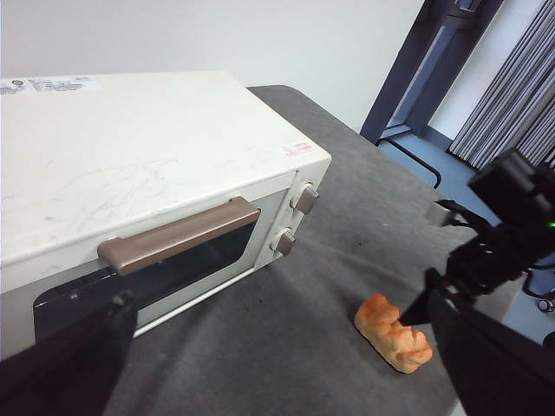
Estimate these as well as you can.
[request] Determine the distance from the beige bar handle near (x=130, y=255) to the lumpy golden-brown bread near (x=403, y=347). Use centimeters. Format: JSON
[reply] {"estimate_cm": 36.4}
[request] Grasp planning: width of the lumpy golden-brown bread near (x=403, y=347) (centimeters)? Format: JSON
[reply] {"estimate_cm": 4.8}
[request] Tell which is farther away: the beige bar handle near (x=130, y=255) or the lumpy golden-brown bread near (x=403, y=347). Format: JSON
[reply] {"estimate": "lumpy golden-brown bread"}
